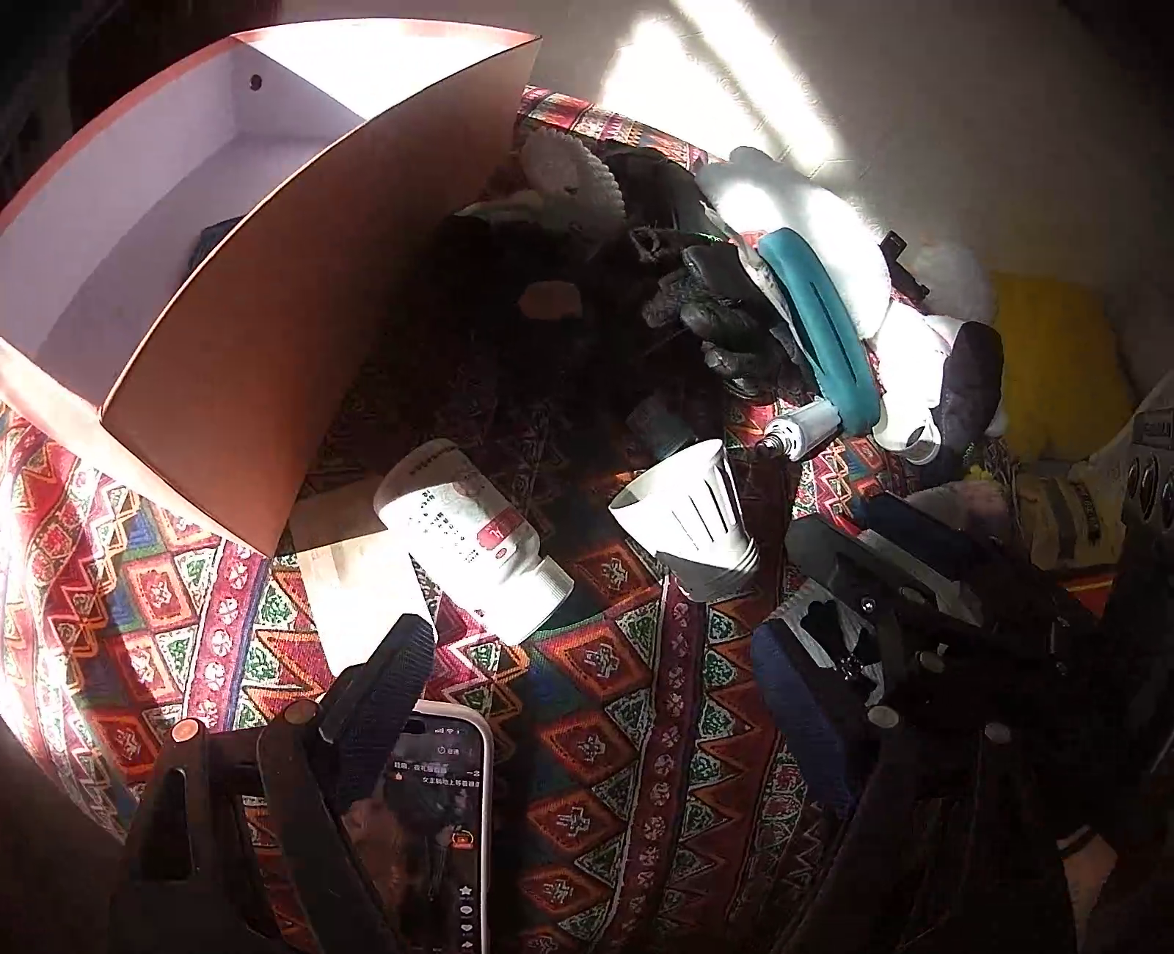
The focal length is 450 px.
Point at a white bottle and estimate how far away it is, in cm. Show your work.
Position in the image: (462, 531)
Edge pixels: (398, 463), (545, 618)
Span in the image = √((545 − 398)² + (618 − 463)²) = 214 px
Real span ≈ 7.6 cm
Depth = focal length × real span ÷ span in the image = 450 × 7.6 ÷ 214 = 16.0 cm
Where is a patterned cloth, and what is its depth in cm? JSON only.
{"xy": [654, 813], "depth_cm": 15.5}
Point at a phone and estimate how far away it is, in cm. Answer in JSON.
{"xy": [422, 829], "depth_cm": 12.5}
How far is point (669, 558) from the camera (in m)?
0.180
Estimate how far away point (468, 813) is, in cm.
13.3
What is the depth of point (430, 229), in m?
0.203
